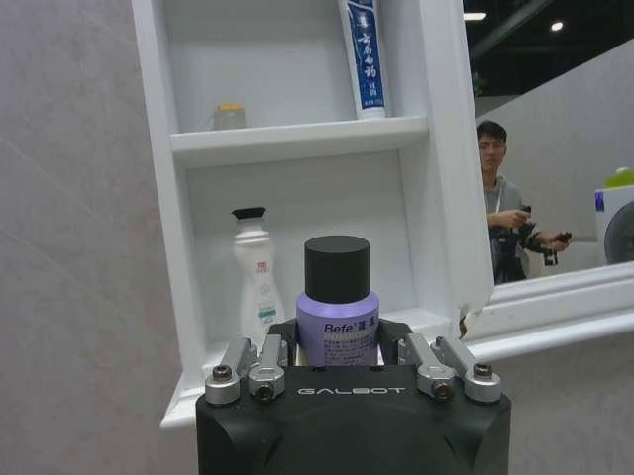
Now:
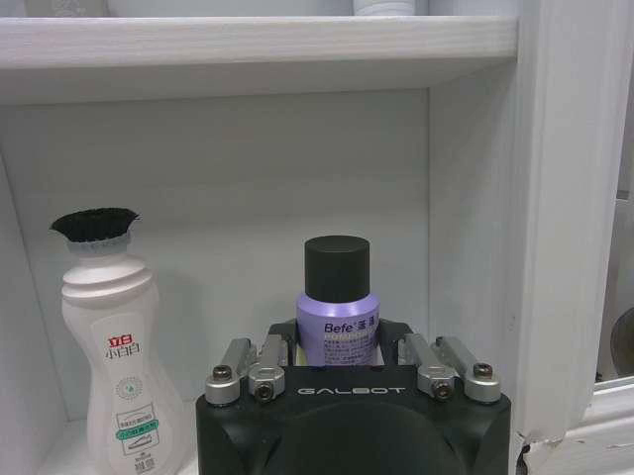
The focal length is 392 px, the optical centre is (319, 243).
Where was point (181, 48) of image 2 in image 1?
[294, 135]
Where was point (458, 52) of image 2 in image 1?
[405, 131]
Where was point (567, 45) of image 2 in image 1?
[447, 125]
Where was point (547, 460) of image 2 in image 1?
[474, 323]
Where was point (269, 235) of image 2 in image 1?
[320, 230]
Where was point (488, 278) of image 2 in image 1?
[435, 234]
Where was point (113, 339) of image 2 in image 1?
[258, 263]
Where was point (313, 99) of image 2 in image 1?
[340, 158]
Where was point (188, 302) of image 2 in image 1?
[276, 269]
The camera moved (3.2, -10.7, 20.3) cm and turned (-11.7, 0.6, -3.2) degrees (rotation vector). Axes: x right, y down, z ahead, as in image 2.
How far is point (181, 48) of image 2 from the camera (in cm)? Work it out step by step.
Match in image 1: (294, 135)
Lens distortion: small
Without the rotation = (294, 135) rotated by (11.7, -0.6, 3.2) degrees = (297, 41)
Parallax in x = 297 − 181 = 116 px
Pixels from centre = 297 − 319 = -22 px
Depth = (focal length × move right − pixels from centre × move ahead) / parallax = (392 × 3.2 − (-22) × 20.3) / 116 = (1254.4 − (-446.6)) / 116 = 1701 / 116 = 14.7 cm
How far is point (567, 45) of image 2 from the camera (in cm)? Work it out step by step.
Match in image 1: (447, 125)
Lens distortion: small
Without the rotation = (447, 125) rotated by (11.7, -0.6, 3.2) degrees = (463, 39)
Parallax in x = 463 − 567 = -104 px
Pixels from centre = 463 − 319 = 144 px
Depth = (focal length × move right − pixels from centre × move ahead) / parallax = (392 × 3.2 − 144 × 20.3) / (-104) = (1254.4 − 2923.2) / (-104) = -1668.8 / (-104) = 16.0 cm
